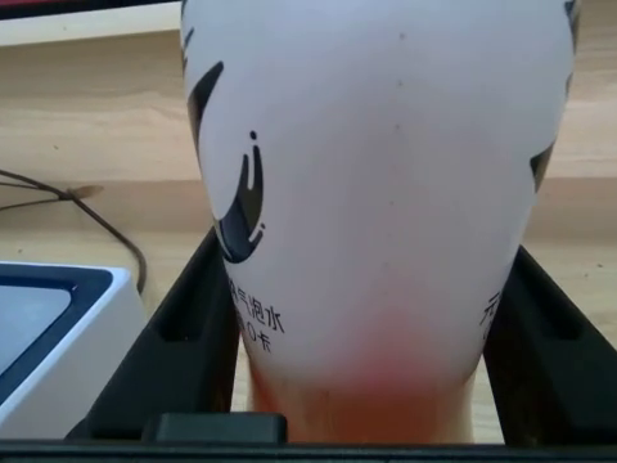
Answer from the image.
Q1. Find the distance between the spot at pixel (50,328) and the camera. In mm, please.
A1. Approximately 154 mm

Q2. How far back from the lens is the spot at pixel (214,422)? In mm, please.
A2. Approximately 62 mm

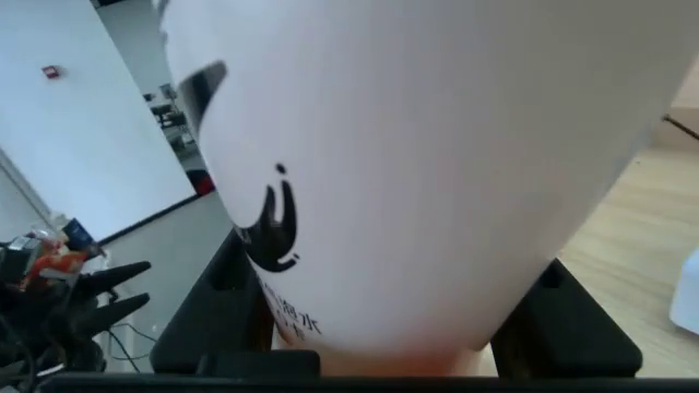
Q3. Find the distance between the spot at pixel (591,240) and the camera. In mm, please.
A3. Approximately 354 mm

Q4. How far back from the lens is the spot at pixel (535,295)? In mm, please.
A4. Approximately 77 mm

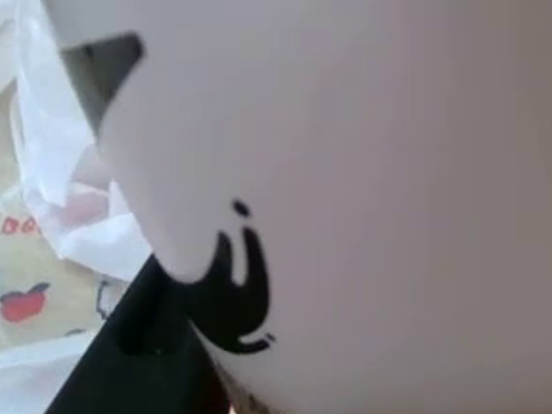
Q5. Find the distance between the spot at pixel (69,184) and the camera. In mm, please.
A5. Approximately 376 mm

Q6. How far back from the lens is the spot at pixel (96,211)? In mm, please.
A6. Approximately 377 mm

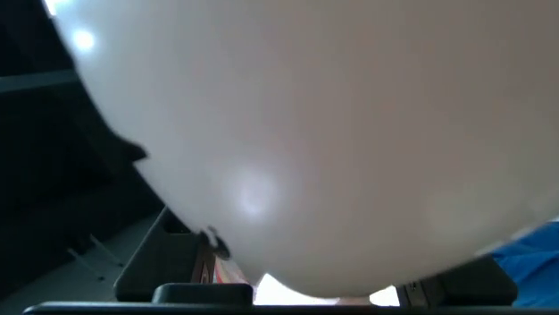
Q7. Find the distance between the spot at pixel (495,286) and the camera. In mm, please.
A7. Approximately 66 mm

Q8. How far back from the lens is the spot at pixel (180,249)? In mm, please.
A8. Approximately 75 mm

